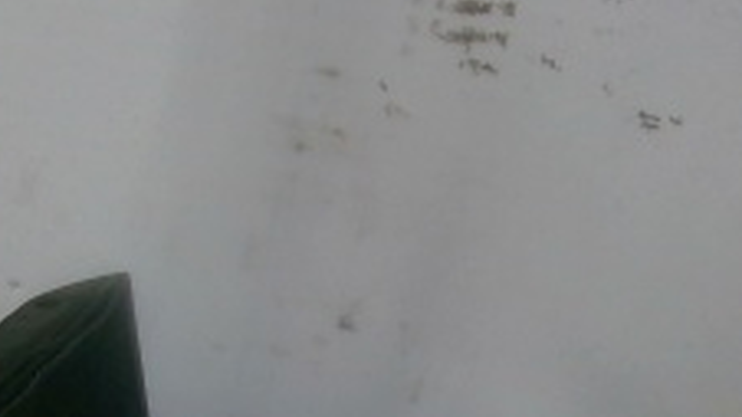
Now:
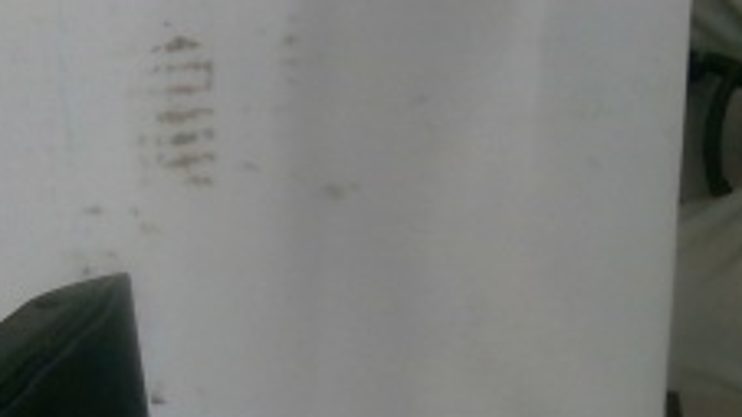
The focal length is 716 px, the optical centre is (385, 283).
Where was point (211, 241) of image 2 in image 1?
[472, 145]
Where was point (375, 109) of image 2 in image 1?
[737, 27]
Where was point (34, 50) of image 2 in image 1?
out of view
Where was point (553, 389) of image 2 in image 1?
out of view
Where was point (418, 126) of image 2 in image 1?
out of view
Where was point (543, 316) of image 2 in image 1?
out of view
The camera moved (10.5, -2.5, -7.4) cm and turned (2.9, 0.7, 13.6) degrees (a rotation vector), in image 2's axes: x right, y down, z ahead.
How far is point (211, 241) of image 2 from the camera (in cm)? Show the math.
In image 1: (472, 145)
Lens distortion: small
Without the rotation = (472, 145) rotated by (-2.9, -0.7, -13.6) degrees = (432, 167)
Parallax in x = 432 - 211 = 221 px
Pixels from centre = 432 - 385 = 47 px
Depth = (focal length * move right - pixels from centre * move ahead) / parallax = (716 * 10.5 - 47 * (-7.4)) / 221 = (7518 - (-347.8)) / 221 = 7865.8 / 221 = 35.6 cm
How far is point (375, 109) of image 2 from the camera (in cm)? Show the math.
In image 1: (737, 27)
Lens distortion: small
Without the rotation = (737, 27) rotated by (-2.9, -0.7, -13.6) degrees = (656, -4)
Parallax in x = 656 - 375 = 281 px
Pixels from centre = 656 - 385 = 271 px
Depth = (focal length * move right - pixels from centre * move ahead) / parallax = (716 * 10.5 - 271 * (-7.4)) / 281 = (7518 - (-2005.4)) / 281 = 9523.4 / 281 = 33.9 cm
